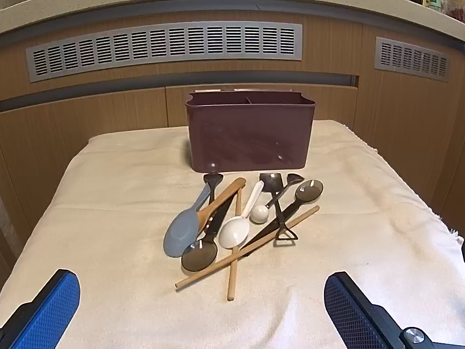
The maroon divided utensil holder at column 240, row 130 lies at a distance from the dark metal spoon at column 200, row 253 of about 19.2 cm.
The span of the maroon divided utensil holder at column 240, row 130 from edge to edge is 17.8 cm.
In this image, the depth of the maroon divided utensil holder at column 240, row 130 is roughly 39.5 cm.
